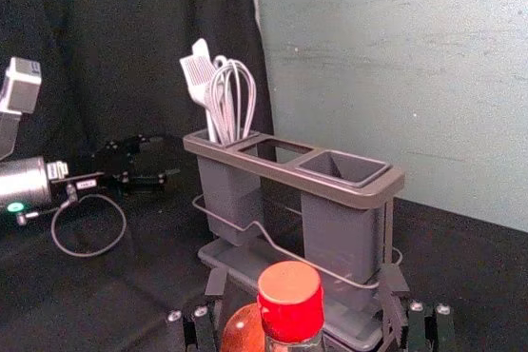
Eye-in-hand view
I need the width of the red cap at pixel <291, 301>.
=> The width of the red cap at pixel <291, 301> is 2.9 cm.
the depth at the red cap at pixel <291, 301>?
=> The red cap at pixel <291, 301> sits 15.4 cm from the camera.
